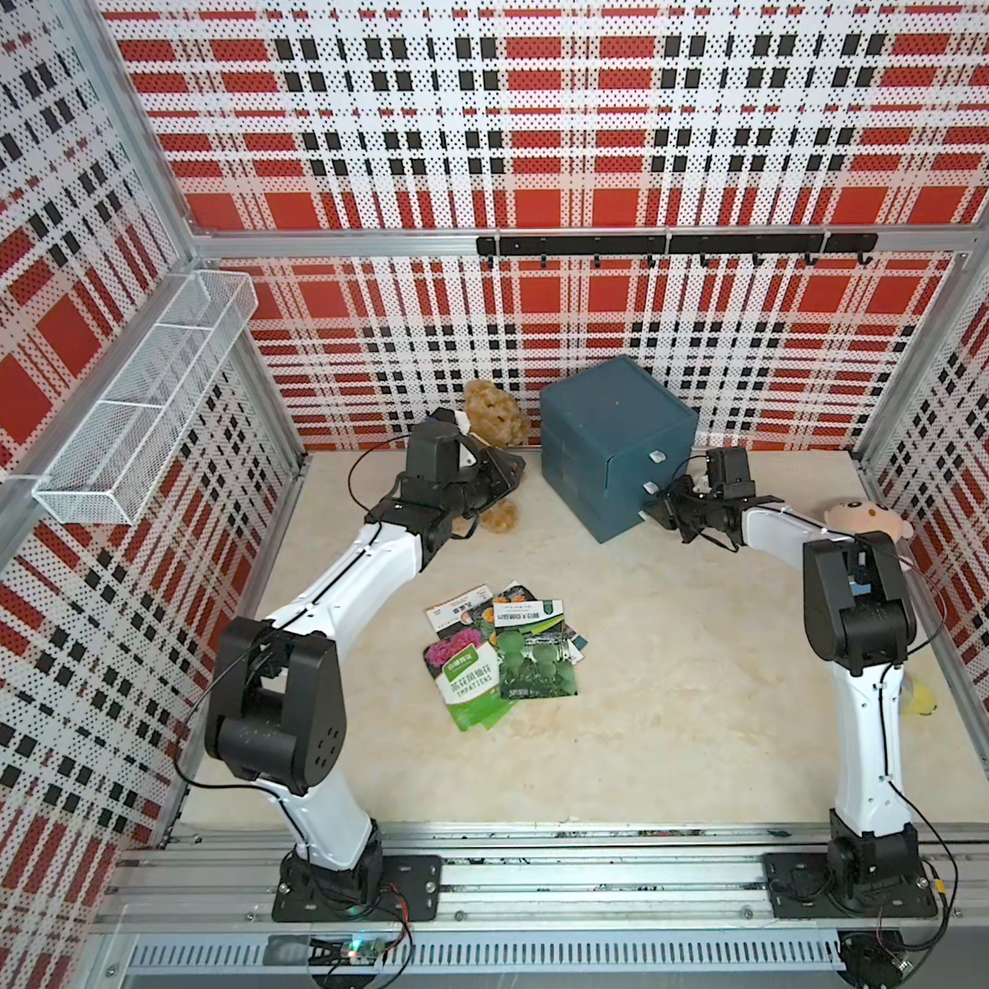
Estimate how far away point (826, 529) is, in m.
0.679
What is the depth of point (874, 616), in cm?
61.7
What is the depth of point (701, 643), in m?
0.975
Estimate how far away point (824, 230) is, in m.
0.901
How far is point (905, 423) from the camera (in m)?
1.159
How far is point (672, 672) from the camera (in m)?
0.932
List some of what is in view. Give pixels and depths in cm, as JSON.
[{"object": "black hook rail", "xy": [864, 245], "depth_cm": 90.9}]
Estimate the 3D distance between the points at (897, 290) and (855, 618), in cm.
66.5
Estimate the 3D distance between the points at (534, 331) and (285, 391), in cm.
50.4
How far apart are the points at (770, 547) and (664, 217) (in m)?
0.523
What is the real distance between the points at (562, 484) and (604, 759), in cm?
46.9
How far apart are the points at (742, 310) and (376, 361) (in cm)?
66.6
